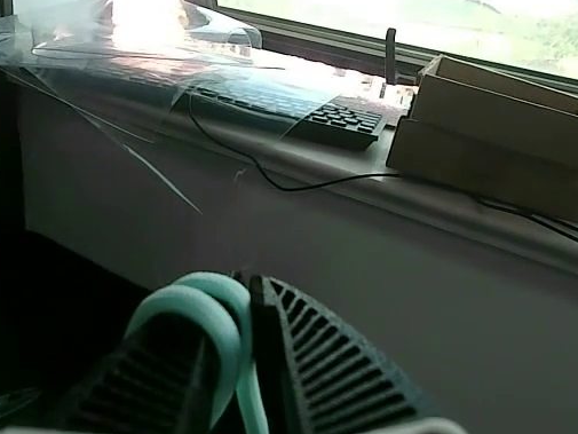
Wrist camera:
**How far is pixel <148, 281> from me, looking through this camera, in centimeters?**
64.1 cm

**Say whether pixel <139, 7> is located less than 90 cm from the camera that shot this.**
Yes

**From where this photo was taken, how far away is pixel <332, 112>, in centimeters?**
57.1 cm

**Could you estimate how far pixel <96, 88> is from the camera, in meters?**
0.523 m

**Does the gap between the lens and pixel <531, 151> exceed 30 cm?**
Yes

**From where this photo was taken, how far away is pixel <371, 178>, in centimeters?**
45.7 cm

